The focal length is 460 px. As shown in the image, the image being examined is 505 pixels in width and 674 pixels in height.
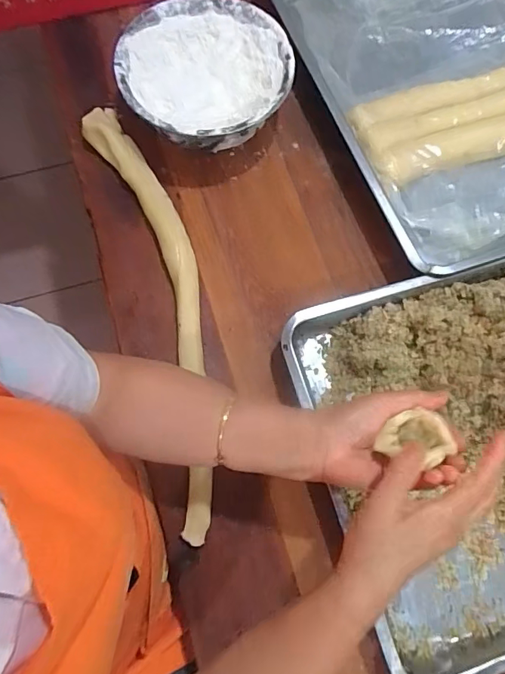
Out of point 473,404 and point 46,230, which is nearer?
point 473,404

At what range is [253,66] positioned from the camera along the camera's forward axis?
62.9 cm

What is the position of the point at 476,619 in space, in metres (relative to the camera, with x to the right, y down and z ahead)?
(0.229, 0.289, 0.470)

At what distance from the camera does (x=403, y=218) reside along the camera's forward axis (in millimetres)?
586

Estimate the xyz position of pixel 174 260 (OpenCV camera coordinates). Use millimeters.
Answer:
(-96, -94, 565)

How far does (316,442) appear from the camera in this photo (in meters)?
0.38

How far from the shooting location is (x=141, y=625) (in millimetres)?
470

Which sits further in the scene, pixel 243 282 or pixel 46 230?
pixel 46 230

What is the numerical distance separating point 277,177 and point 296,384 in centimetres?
29.8

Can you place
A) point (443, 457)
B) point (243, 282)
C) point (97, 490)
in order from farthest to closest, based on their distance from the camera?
point (243, 282) > point (443, 457) > point (97, 490)

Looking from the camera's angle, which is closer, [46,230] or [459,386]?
[459,386]

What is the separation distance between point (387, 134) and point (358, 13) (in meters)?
0.23

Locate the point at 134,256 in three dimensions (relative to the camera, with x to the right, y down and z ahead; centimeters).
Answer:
(-15.4, -10.5, 59.5)

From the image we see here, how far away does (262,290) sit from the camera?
58.6cm

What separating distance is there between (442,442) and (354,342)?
189 millimetres

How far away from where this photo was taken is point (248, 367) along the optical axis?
55.5 centimetres

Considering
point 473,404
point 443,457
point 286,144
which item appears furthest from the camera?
point 286,144

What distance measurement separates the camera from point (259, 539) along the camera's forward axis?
1.623 ft

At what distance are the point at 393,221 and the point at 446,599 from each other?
0.43 meters

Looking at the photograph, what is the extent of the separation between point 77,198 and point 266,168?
0.88 metres

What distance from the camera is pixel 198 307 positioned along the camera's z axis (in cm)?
55.8

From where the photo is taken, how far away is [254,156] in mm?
648

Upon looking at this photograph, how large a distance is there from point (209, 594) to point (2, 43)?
1.67 metres
